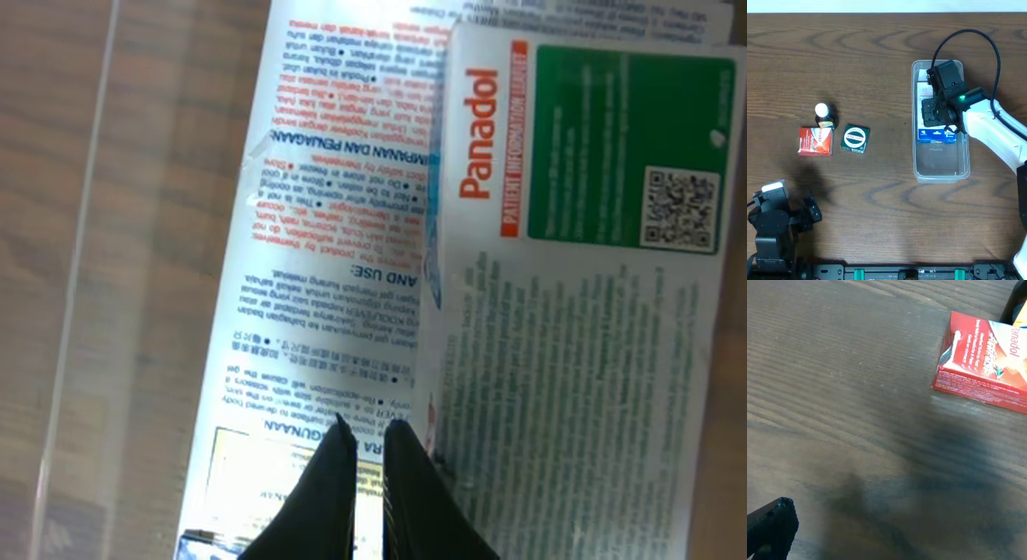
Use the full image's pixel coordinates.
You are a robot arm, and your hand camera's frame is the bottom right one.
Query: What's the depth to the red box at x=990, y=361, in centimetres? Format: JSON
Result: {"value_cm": 20.1}
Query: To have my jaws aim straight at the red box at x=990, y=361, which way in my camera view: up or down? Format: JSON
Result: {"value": "up"}
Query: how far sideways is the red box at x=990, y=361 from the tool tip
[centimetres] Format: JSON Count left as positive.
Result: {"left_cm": -6.4}
